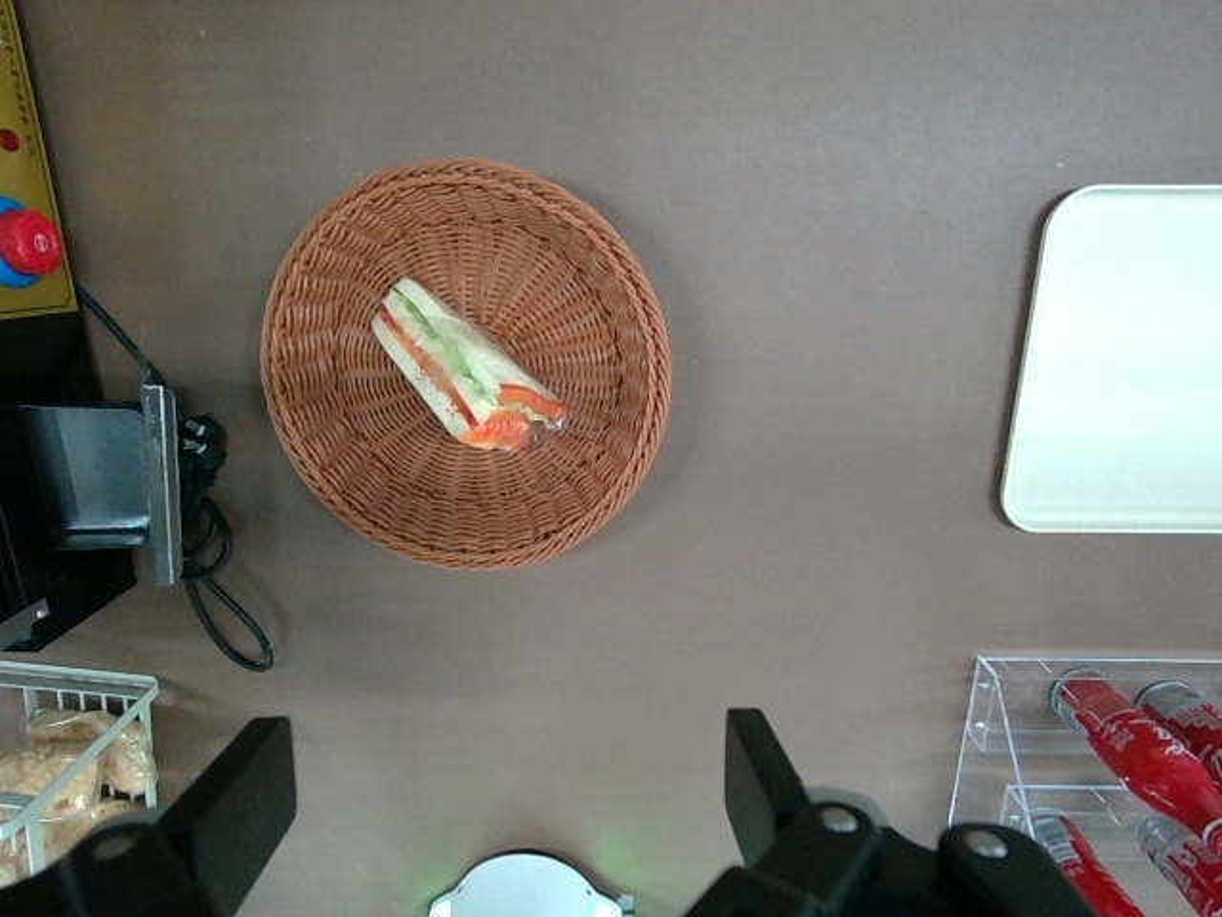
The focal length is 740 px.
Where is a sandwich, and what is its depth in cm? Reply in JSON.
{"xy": [463, 369], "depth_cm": 47.3}
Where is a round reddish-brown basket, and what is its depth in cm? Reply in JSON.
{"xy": [344, 289], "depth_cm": 54.4}
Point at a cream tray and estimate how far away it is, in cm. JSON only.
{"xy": [1129, 363], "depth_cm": 56.4}
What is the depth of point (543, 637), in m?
0.646
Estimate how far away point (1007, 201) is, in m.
0.534
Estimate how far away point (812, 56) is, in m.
0.510
